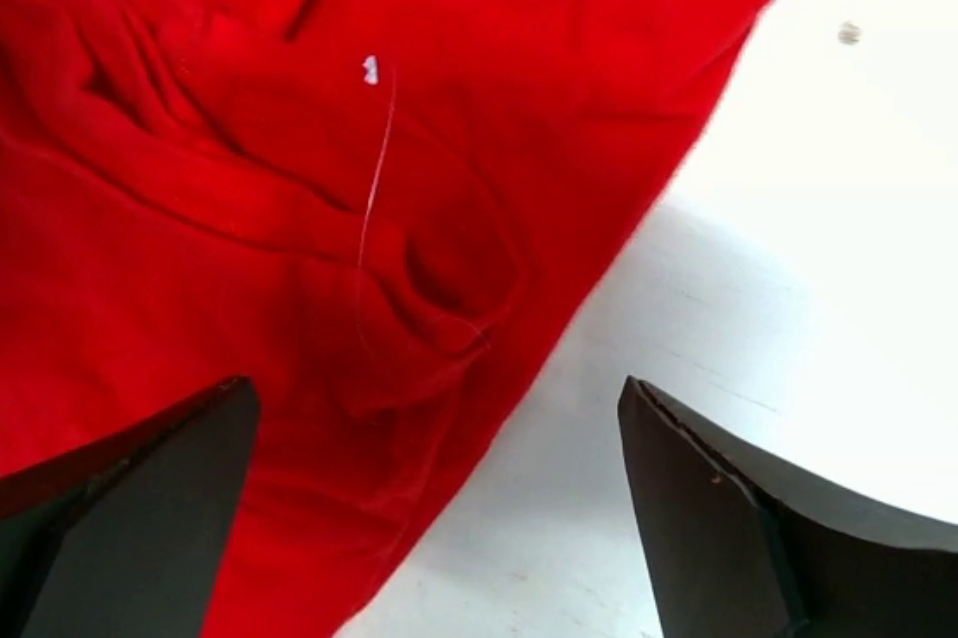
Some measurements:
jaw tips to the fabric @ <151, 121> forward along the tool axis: 7.0 cm
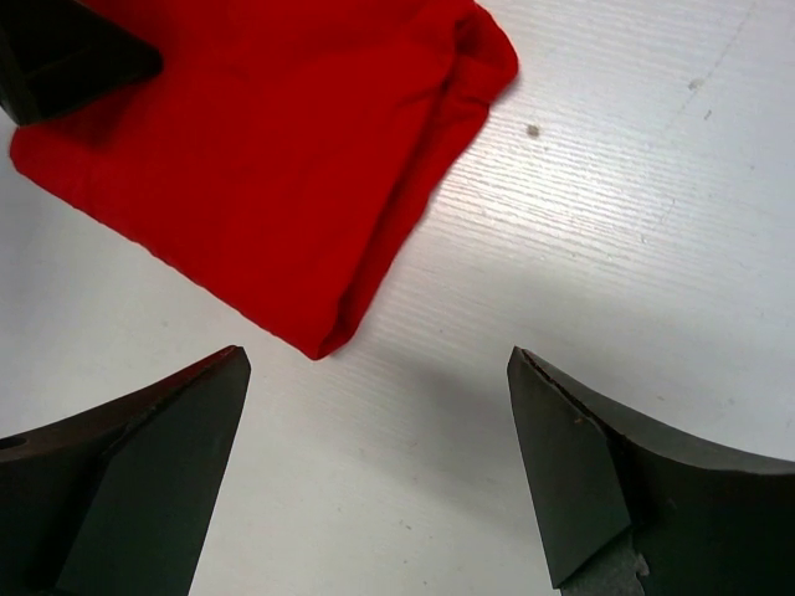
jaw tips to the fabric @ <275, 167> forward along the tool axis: 14.6 cm
